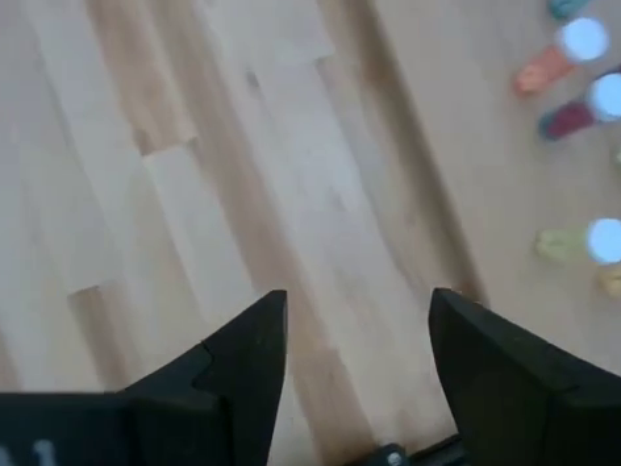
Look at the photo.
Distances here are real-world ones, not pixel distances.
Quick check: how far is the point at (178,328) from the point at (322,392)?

around 12.2 cm

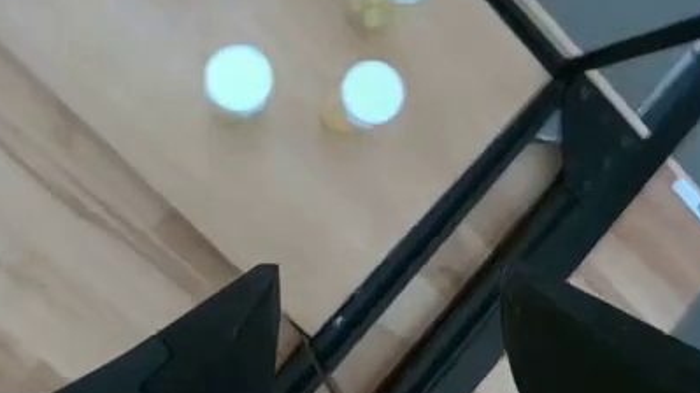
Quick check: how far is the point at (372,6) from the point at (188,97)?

around 10.3 cm

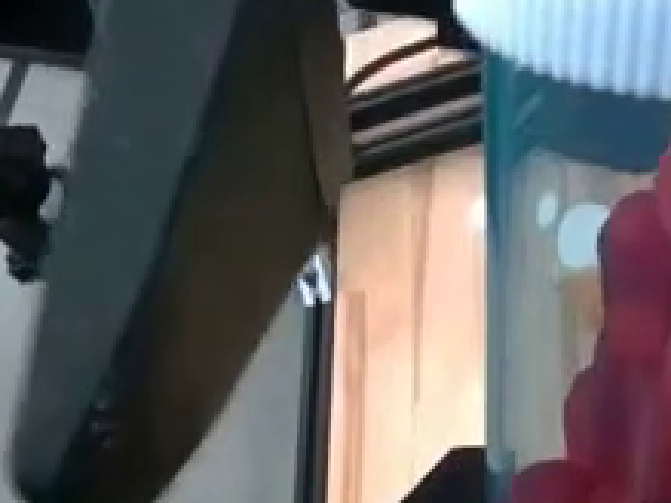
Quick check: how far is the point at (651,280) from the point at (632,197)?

around 0.6 cm

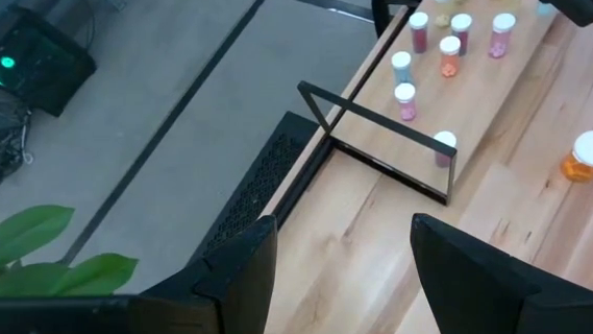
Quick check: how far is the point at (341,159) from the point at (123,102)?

around 203.7 cm

